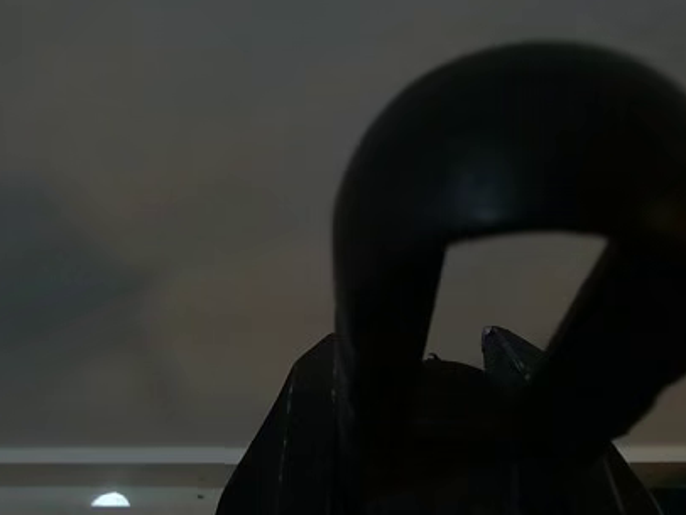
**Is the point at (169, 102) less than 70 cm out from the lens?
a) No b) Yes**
b) Yes

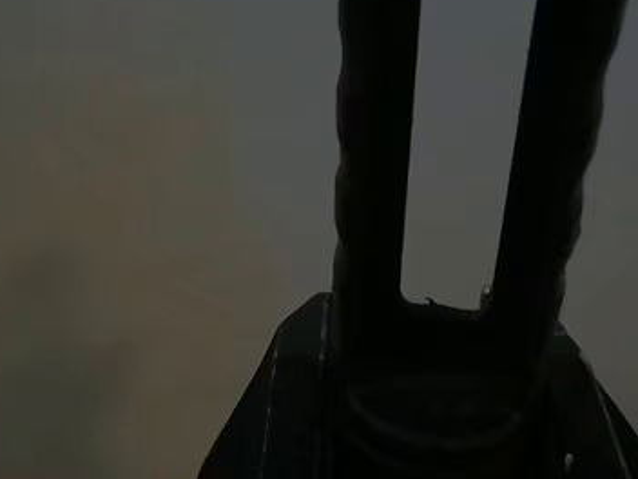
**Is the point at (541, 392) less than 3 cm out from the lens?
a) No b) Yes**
a) No

